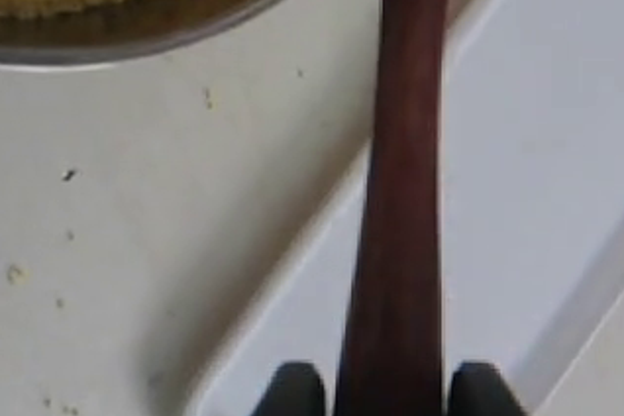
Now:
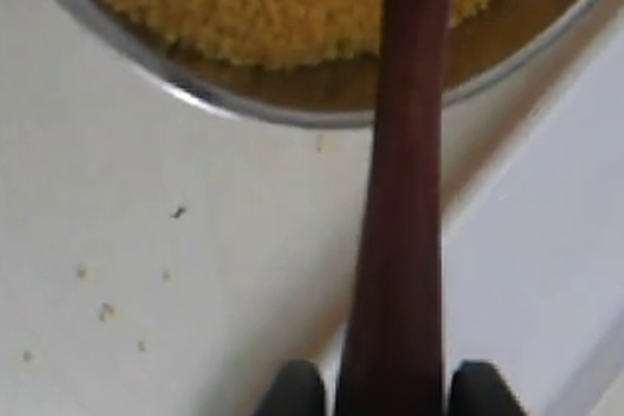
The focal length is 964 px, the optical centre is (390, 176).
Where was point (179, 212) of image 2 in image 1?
[69, 175]
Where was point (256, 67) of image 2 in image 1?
[9, 18]
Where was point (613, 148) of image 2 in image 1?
[551, 76]
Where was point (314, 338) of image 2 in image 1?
[245, 281]
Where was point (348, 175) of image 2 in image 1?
[247, 126]
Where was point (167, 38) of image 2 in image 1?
out of view
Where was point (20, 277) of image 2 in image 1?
out of view
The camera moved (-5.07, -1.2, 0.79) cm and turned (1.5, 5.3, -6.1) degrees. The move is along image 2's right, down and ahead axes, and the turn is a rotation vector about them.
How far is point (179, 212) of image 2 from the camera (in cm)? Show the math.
Same point in image 1: (69, 175)
Lens distortion: small
With the camera's turn undone = (69, 175) rotated by (-1.5, -5.3, 6.1) degrees = (-33, 160)
Disparity in x = -33 - 179 = -212 px
Pixels from centre = -33 - 390 = -423 px
Depth = (focal length · move right - pixels from centre · move ahead) / disparity = (964 · (-5.07) - (-423) · 0.79) / (-212) = (-4887.48 - (-334.17)) / (-212) = -4553.31 / (-212) = 21.5 cm
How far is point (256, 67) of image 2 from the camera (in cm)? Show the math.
Same point in image 1: (9, 18)
Lens distortion: small
With the camera's turn undone = (9, 18) rotated by (-1.5, -5.3, 6.1) degrees = (-77, -8)
Disparity in x = -77 - 256 = -333 px
Pixels from centre = -77 - 390 = -467 px
Depth = (focal length · move right - pixels from centre · move ahead) / disparity = (964 · (-5.07) - (-467) · 0.79) / (-333) = (-4887.48 - (-368.93)) / (-333) = -4518.55 / (-333) = 13.6 cm
